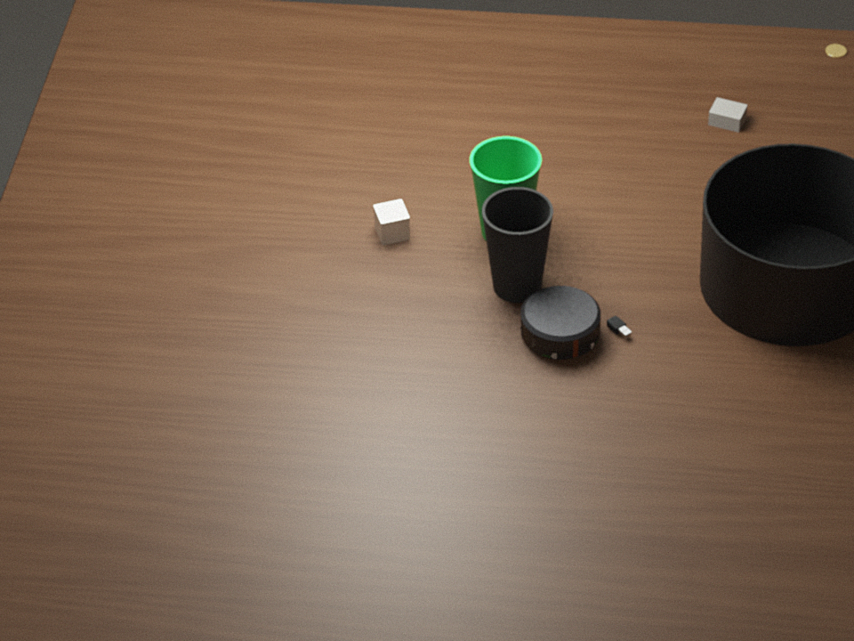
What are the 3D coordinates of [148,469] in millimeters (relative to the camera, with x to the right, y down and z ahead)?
(-283, 151, 2384)

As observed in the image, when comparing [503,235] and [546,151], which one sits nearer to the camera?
[503,235]

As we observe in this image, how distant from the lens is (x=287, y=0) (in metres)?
4.486

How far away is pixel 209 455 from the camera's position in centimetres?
239.6

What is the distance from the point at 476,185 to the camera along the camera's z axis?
256.2 centimetres

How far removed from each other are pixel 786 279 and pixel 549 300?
0.831 feet

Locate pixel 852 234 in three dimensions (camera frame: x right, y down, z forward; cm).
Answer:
(46.9, -9.4, 258.6)

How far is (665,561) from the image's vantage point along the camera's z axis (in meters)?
2.282

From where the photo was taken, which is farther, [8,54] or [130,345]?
[8,54]

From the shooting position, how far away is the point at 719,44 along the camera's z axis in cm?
286.7

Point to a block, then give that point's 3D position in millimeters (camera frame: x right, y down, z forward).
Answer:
[728,115], at (351, -239, 2738)

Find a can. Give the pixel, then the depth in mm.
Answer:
(560,322), 2473 mm

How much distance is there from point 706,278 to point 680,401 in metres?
0.157

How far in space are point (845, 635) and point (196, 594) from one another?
620mm

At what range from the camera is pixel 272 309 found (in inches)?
100.35

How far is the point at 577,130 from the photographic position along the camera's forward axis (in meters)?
2.755

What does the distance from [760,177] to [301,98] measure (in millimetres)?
577

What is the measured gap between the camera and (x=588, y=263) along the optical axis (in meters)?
2.589
